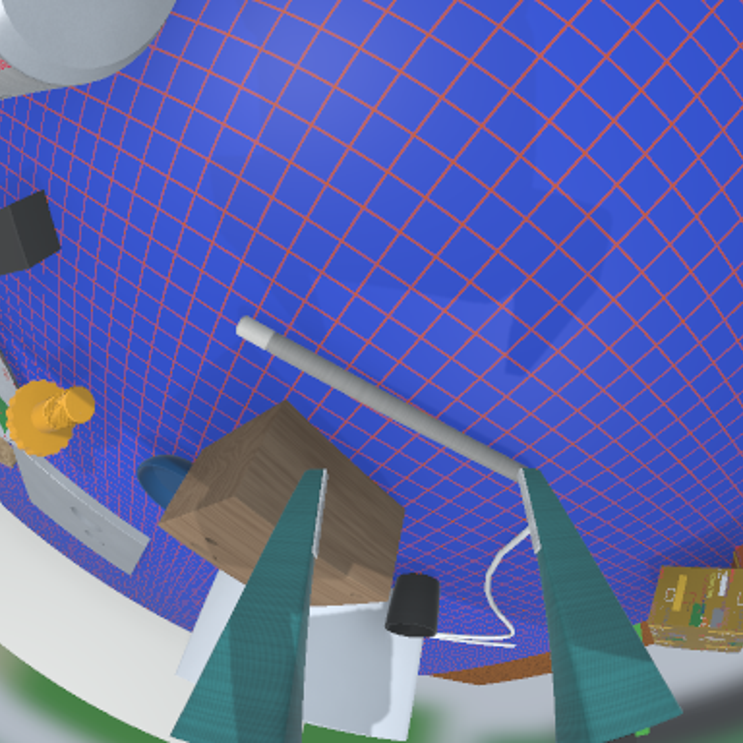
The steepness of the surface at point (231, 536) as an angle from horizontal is 0°.
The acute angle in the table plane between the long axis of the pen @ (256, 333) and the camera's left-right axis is 27°.
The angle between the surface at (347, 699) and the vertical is 0°.
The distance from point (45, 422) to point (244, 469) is 5.7 inches.
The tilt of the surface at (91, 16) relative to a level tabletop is 90°.
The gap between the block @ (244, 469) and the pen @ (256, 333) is 0.9 inches.
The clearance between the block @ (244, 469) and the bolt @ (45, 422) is 2.4 inches.
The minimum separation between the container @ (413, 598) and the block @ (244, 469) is 2.5 inches.
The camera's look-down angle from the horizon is 51°.
